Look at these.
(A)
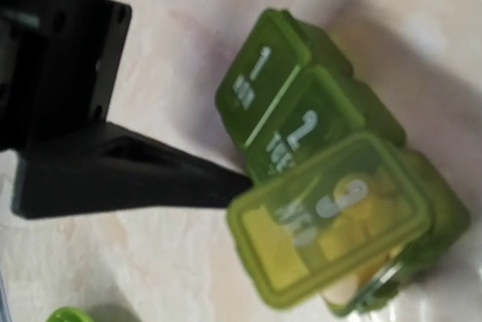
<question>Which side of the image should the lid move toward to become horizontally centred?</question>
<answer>left</answer>
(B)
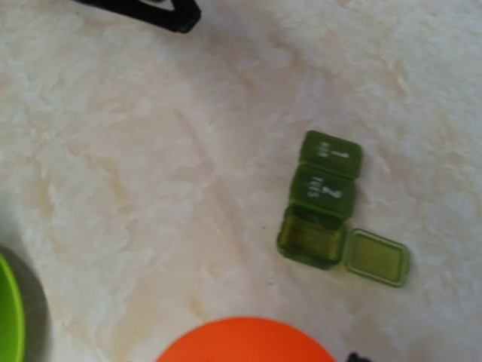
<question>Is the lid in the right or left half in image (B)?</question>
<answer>right</answer>
